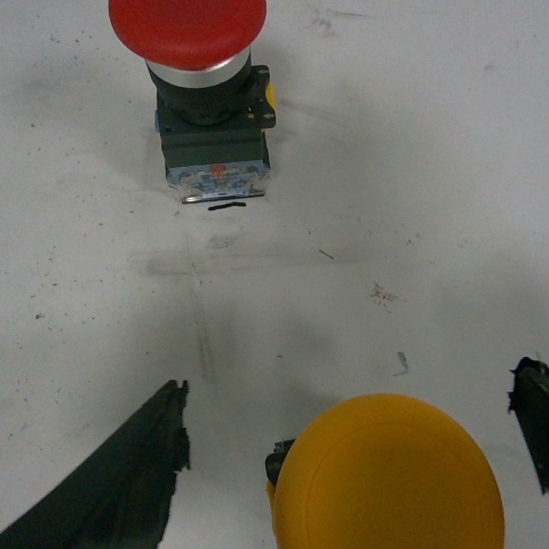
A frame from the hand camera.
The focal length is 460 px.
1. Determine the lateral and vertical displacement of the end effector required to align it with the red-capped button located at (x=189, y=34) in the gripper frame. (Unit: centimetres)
Left 3 centimetres and up 7 centimetres.
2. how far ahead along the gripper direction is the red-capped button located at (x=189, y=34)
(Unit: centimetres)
5 centimetres.
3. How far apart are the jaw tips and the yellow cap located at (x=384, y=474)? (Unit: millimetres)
28 millimetres.
